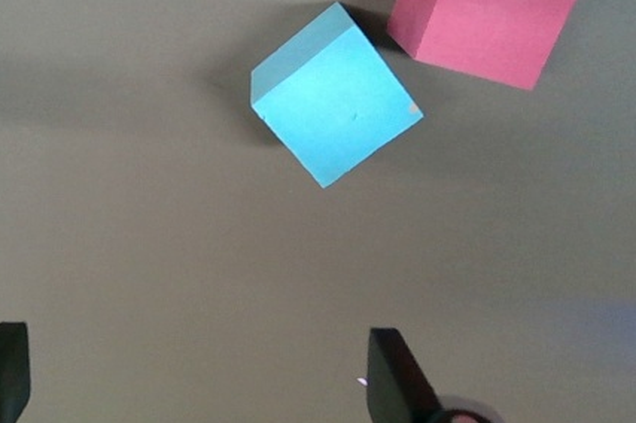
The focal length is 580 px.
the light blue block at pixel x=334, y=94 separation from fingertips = 5.9 in.
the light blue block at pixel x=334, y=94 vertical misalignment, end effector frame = Up by 2.9 in.
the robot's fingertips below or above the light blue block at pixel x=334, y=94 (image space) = Below.
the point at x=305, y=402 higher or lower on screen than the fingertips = Lower.
